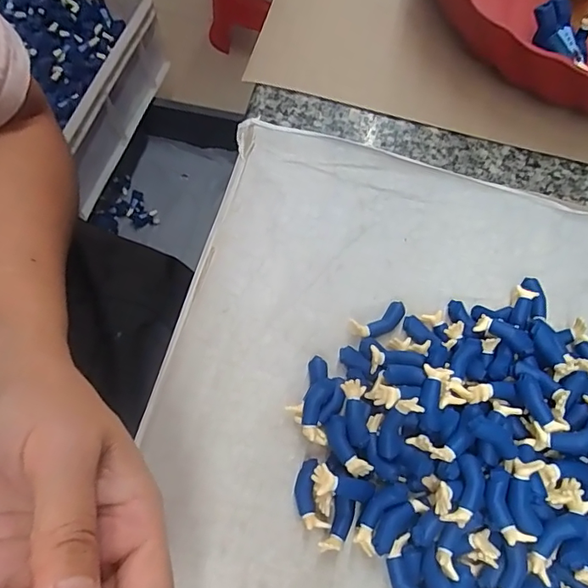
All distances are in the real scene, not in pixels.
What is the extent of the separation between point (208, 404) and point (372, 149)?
0.164 m

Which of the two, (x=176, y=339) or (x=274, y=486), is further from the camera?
(x=176, y=339)

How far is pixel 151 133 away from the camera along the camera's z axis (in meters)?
1.161

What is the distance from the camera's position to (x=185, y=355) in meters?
0.242

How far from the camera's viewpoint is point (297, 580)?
202 mm

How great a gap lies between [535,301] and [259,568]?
182mm

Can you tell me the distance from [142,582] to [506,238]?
229mm

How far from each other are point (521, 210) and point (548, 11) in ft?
0.410

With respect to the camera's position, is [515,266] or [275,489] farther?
[515,266]

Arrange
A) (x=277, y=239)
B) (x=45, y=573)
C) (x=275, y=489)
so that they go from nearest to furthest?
1. (x=45, y=573)
2. (x=275, y=489)
3. (x=277, y=239)

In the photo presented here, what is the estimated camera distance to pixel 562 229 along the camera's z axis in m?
0.262

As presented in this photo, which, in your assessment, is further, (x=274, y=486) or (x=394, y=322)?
(x=394, y=322)

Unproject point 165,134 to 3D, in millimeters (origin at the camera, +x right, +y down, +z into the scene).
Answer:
(-277, -353, 1150)

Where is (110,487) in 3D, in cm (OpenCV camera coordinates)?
(-6.0, 6.5, 16.9)

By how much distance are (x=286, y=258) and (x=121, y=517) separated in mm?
143

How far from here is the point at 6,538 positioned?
0.565 feet

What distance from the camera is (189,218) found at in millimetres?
1072

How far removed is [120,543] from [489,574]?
0.141 metres

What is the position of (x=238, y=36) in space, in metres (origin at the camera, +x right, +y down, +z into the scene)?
(-0.126, -0.622, 1.242)

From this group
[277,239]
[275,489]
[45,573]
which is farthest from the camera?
[277,239]

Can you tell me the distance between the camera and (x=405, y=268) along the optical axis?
0.259 m

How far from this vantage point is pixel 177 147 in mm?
1167

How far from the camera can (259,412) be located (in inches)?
8.97
